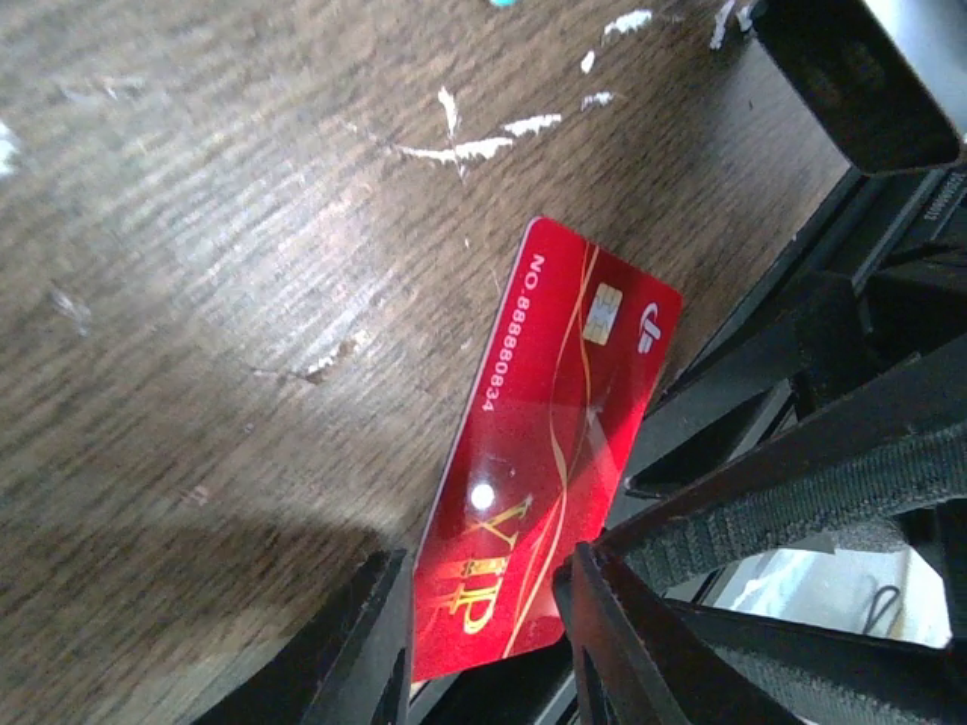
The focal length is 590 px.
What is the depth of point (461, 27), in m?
0.08
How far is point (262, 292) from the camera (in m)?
0.07
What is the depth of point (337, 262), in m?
0.07
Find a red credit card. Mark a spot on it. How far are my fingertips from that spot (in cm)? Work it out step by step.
Where the fingertips would meet: pixel (493, 583), depth ≈ 9.5 cm
Red credit card: pixel (585, 323), depth ≈ 11.1 cm
Forward = object depth - fingertip depth = 11.1 - 9.5 = 1.6 cm
Right of the fingertips ≈ 1.7 cm
Down from the fingertips ≈ -4.3 cm
Straight-line distance = √(forward² + right² + down²) = √(1.6² + 1.7² + (-4.3)²) = 4.9 cm
